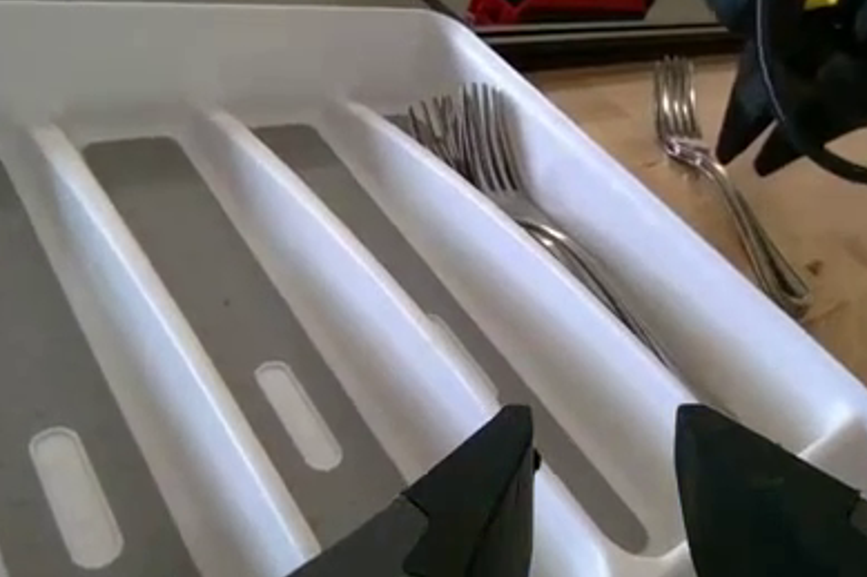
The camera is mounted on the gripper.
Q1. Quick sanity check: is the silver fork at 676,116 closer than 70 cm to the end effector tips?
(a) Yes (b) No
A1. a

